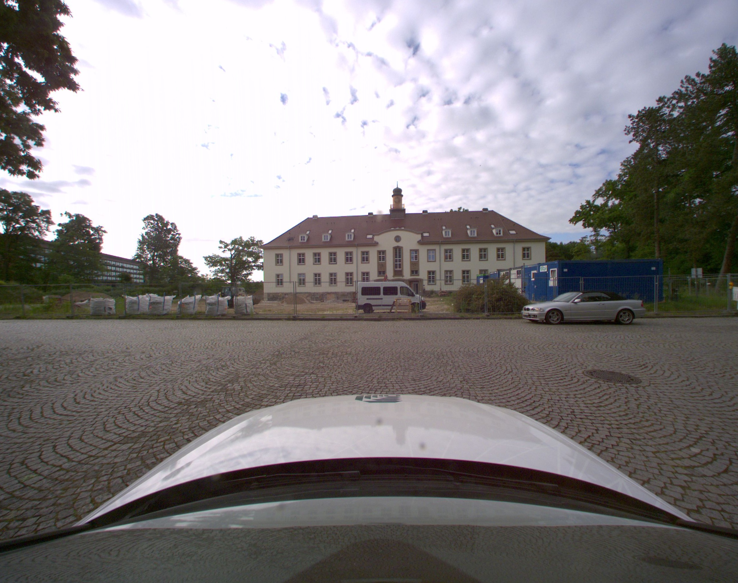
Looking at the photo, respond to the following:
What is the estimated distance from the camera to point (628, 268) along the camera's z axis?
16.9 meters

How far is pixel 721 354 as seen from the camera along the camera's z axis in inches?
235

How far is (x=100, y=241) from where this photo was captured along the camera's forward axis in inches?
2918

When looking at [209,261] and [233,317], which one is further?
[209,261]

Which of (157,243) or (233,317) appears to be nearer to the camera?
(233,317)

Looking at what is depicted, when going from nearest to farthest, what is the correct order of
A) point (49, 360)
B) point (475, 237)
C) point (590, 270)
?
point (49, 360) → point (590, 270) → point (475, 237)

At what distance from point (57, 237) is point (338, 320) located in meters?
101

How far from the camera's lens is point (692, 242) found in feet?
86.0

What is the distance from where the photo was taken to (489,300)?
15.7 metres

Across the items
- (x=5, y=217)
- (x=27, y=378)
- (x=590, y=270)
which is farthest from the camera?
(x=5, y=217)

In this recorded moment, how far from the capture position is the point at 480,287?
17033 mm

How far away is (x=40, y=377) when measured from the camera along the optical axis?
5.36 meters

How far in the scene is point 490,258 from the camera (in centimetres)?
4760

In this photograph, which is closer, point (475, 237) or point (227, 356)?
point (227, 356)

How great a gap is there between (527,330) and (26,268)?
10084cm

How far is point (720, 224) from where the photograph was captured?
25752mm

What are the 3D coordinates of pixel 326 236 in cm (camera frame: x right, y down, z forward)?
(-895, -987, 5136)

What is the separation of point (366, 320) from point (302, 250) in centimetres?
3893

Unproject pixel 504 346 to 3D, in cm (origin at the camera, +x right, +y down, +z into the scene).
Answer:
(334, 143, 705)

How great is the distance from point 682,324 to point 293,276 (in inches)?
1908

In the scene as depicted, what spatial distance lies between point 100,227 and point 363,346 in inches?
3949

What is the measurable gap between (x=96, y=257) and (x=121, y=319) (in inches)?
2988

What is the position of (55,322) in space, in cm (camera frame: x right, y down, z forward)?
(-1766, 176, 1529)
